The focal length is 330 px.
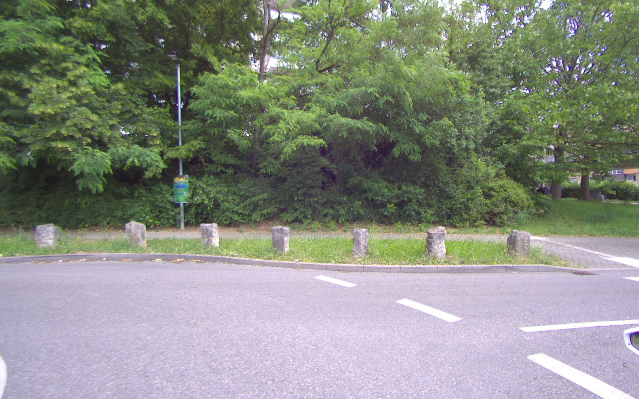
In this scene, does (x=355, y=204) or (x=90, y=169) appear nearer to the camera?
(x=90, y=169)

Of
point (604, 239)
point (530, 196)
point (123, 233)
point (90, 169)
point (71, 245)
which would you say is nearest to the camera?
point (71, 245)

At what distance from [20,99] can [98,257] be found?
5.70 metres

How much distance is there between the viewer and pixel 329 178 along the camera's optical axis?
16456 millimetres

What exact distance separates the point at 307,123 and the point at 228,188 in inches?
172

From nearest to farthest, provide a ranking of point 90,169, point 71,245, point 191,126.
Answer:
point 71,245 → point 90,169 → point 191,126

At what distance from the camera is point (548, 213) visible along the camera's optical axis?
15.5 metres

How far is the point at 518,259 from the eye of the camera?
736 cm

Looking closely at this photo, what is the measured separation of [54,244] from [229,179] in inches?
237

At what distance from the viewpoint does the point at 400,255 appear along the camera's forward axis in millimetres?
7295

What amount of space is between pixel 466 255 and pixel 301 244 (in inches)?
151

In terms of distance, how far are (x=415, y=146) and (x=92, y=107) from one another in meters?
10.5

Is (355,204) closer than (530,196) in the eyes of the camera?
Yes

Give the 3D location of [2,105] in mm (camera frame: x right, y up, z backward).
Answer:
(-11196, 3252, -11499)

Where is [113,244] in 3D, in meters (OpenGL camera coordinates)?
(-5.33, -1.04, -8.40)

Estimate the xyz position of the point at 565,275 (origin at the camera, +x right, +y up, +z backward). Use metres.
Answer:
(4.87, -1.41, -6.55)

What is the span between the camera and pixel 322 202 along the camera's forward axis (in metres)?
13.7

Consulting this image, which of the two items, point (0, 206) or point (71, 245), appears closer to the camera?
point (71, 245)

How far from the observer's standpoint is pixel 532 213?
14.0 meters

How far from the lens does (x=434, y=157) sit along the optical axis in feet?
43.7

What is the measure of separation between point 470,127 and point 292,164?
8426 mm

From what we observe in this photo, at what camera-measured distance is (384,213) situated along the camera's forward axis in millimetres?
13314

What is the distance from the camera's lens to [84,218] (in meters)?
11.8
